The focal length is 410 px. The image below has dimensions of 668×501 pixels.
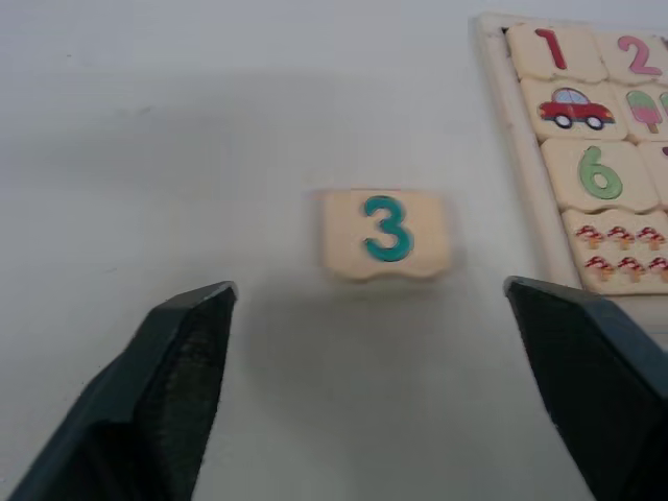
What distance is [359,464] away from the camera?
9.6 cm

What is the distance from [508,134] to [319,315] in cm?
9.2

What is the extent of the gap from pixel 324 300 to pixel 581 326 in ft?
0.20

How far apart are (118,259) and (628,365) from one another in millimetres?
113

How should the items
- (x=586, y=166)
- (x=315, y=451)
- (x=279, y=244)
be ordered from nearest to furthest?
(x=315, y=451), (x=279, y=244), (x=586, y=166)

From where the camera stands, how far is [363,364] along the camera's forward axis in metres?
0.10

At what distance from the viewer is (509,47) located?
0.16m

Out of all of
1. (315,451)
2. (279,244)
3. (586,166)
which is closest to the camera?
(315,451)

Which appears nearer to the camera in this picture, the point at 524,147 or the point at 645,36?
the point at 524,147

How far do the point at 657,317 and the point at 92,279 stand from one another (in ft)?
0.52

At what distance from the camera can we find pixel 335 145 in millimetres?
131

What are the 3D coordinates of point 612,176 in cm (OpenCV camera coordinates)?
(9.4, -2.5, 13.6)

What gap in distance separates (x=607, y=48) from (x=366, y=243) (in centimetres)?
13.4

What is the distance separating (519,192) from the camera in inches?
5.21

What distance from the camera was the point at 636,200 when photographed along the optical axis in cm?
13.3

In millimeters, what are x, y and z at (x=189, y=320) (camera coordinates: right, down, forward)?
(-25, 12, 72)

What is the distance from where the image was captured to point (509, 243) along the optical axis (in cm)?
12.4

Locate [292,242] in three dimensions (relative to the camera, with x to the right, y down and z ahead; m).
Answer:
(-0.011, -0.002, 0.116)

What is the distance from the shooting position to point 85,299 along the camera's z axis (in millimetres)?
103

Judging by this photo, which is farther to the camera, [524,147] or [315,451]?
[524,147]

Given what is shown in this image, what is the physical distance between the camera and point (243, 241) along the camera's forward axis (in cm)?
11.5

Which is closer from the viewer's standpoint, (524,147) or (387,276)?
(387,276)

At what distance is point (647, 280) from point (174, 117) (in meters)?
0.15
